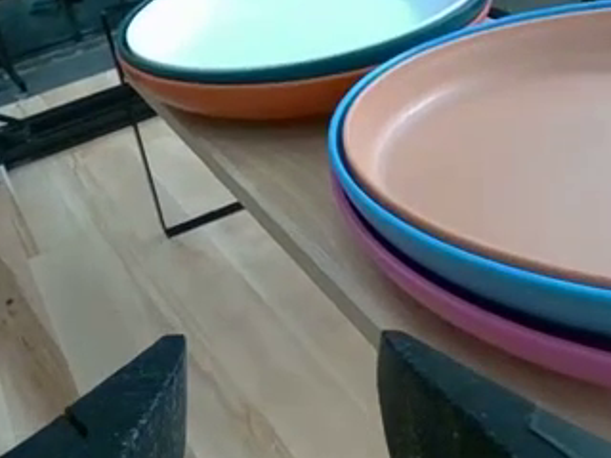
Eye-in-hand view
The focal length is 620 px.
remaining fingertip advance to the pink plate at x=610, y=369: 19 millimeters
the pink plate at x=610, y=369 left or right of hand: right
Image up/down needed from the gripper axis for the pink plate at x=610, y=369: down
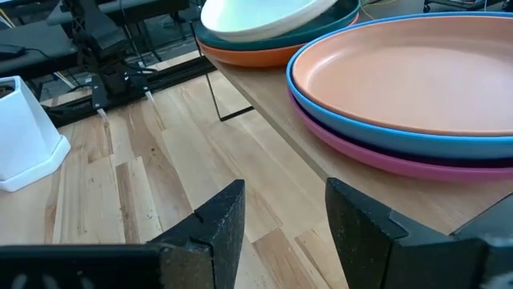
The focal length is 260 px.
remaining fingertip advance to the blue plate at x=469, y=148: 7 millimeters
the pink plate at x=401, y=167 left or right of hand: right
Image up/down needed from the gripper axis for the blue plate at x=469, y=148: up
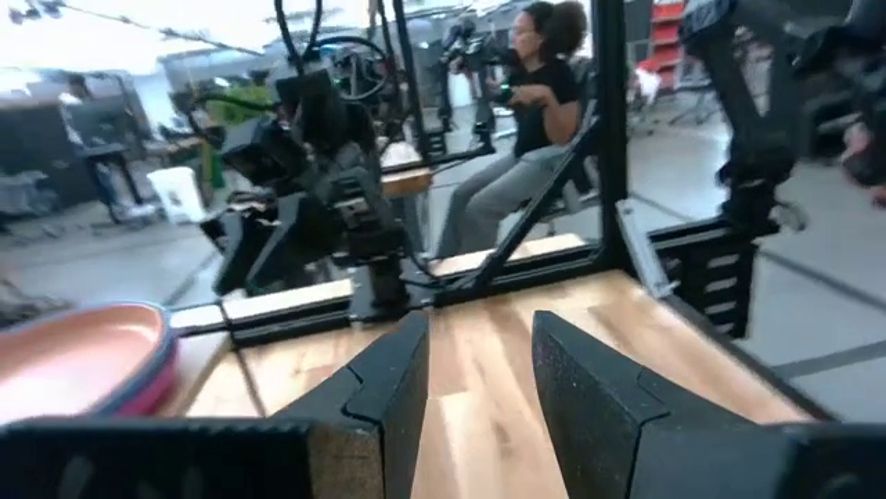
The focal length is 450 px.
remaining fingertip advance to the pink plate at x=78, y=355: 211 millimeters
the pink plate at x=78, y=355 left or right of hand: left
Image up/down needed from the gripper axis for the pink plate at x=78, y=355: down
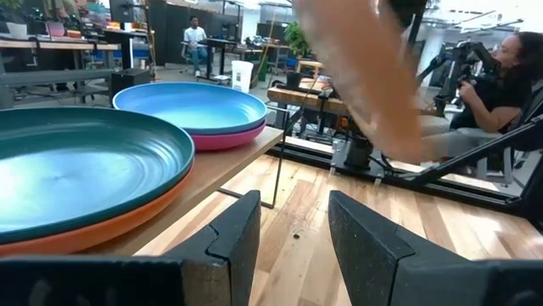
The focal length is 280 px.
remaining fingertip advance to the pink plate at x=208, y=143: 197 millimeters
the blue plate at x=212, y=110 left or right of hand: left
